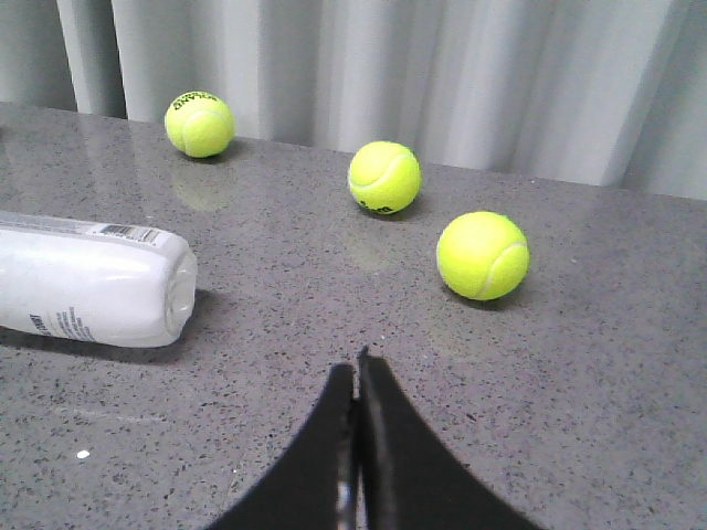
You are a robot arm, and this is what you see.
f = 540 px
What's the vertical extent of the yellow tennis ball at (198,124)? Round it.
It's 0.06 meters tall.
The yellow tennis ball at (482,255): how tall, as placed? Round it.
Its top is 0.06 meters up.
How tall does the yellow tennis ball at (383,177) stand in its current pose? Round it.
It's 0.06 meters tall.
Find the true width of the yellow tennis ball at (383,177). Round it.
I'd put it at 0.07 meters.
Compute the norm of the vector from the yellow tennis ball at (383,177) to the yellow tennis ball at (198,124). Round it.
Somewhere around 0.20 meters.
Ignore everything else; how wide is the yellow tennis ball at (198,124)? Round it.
Roughly 0.07 meters.
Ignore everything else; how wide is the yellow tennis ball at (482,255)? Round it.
Maybe 0.07 meters.
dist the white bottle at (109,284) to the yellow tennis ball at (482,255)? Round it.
That's roughly 0.24 meters.
